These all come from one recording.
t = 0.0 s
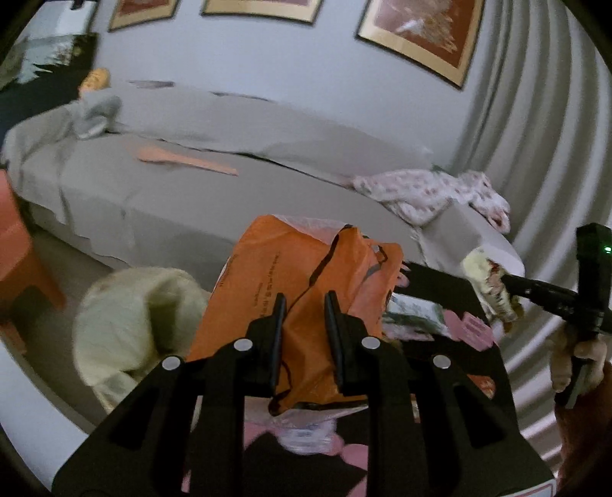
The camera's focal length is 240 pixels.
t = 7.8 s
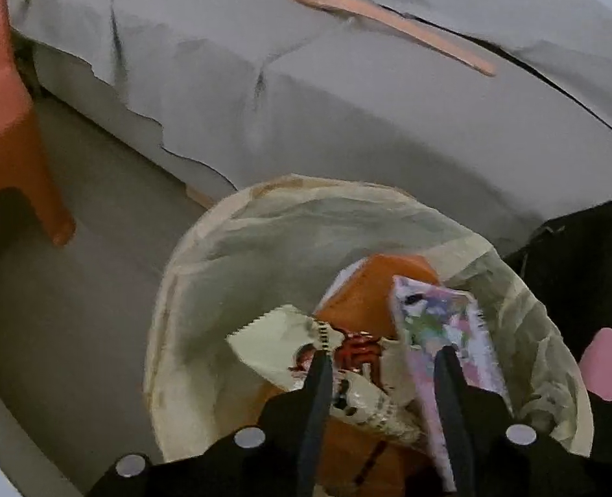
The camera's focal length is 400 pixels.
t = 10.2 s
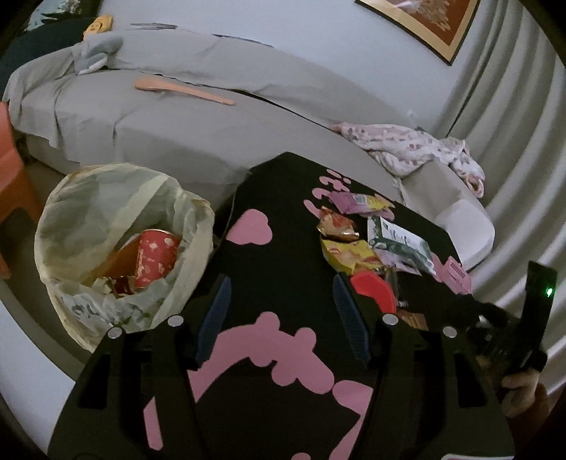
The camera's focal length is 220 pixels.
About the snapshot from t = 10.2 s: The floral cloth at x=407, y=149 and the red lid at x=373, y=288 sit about 787 mm from each other.
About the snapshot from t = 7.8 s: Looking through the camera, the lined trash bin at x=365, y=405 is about 161 mm away.
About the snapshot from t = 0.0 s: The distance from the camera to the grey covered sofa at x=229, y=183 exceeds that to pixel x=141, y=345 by 538 mm.
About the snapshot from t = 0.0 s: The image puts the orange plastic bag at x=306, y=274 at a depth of 127 mm.
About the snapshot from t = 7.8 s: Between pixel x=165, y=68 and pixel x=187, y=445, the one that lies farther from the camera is pixel x=165, y=68.
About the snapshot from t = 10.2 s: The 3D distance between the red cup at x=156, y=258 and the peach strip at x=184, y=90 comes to 734 mm.
